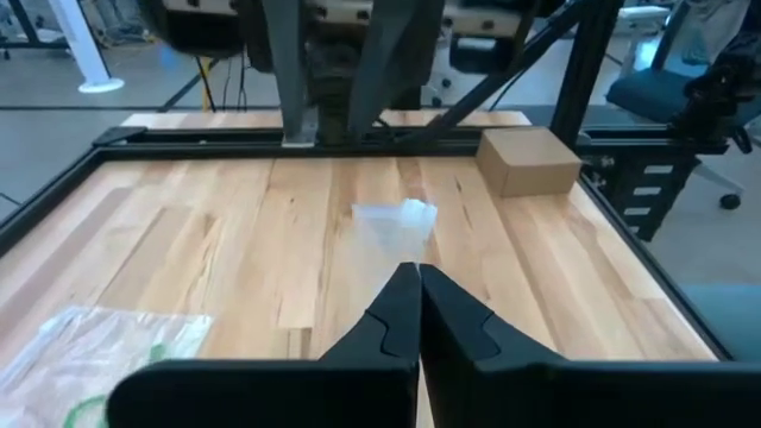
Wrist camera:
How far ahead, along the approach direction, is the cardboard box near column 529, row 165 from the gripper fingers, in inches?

15.9 inches.

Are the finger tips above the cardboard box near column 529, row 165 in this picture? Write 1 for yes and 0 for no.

0.

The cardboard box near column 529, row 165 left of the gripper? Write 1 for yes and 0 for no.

0

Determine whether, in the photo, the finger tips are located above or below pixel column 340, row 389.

Above.

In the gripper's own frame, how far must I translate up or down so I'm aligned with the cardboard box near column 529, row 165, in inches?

Down by 2.1 inches.

